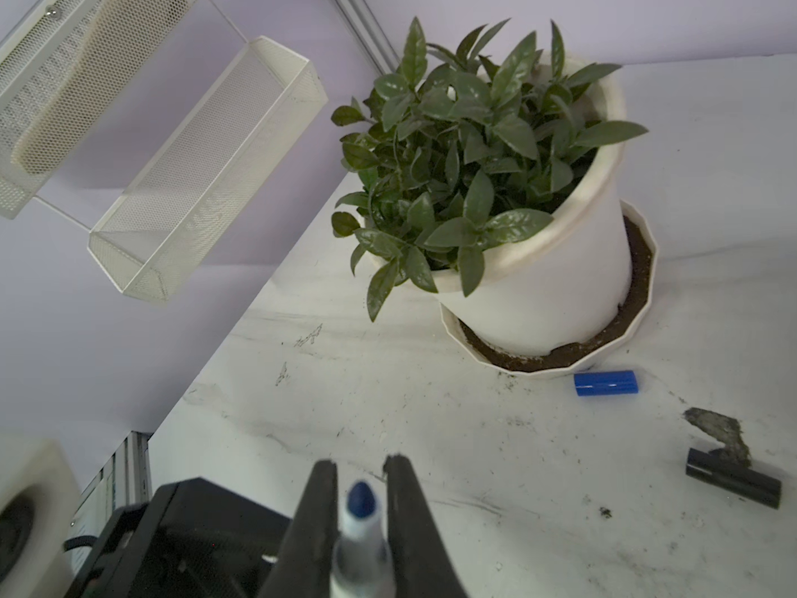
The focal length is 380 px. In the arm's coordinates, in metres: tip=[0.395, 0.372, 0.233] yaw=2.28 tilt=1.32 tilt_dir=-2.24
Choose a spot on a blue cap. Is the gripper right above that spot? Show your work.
Blue cap: at (591, 383)
Going straight down, the gripper lands at: (568, 580)
Error right in the picture: about 0.053 m
Error up in the picture: about 0.091 m
Picture right, in the arm's axes = (cos(yaw), sin(yaw)) = (cos(2.28), sin(2.28)) = (-0.651, 0.759)
Picture up, in the arm's axes = (-sin(yaw), cos(yaw)) = (-0.759, -0.651)
Move = error right * picture right + error up * picture up = 0.053 * (-0.651, 0.759) + 0.091 * (-0.759, -0.651) = (-0.104, -0.019) m
New position = tip + move = (0.395, 0.372) + (-0.104, -0.019) = (0.291, 0.353) m
Length of the move = sqrt((-0.104)^2 + (-0.019)^2) = 0.106 m
Lined up (within 0.02 m)? 0.106 >= 0.02, so no
